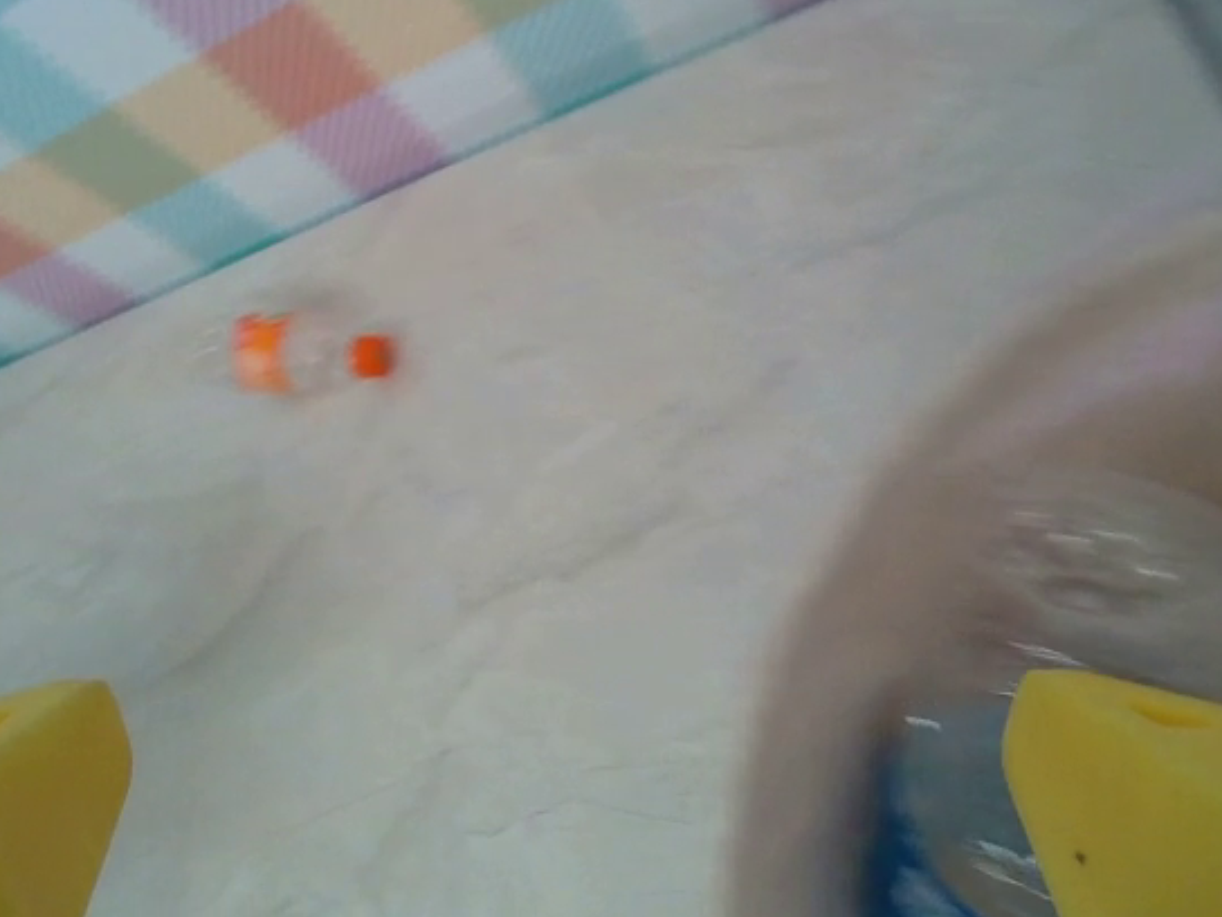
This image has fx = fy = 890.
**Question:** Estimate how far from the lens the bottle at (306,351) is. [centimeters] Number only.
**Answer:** 62.5

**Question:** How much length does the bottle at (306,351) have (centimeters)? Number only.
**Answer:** 12.2

